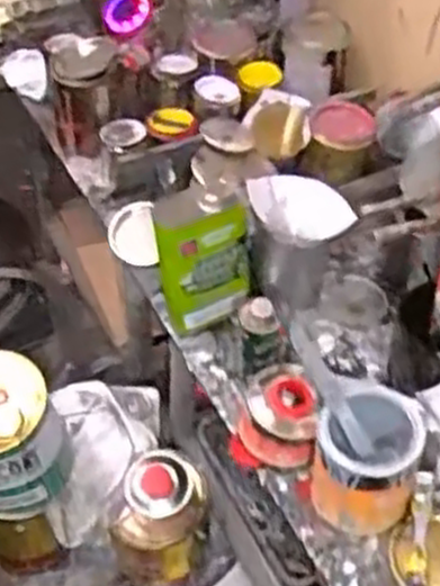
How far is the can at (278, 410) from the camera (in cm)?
104.1
